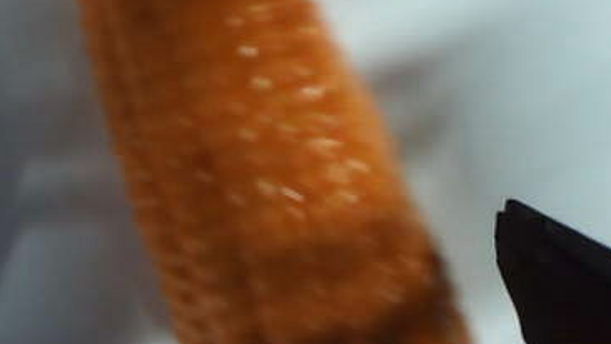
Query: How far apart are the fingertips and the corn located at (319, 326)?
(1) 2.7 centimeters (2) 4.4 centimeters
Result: 1
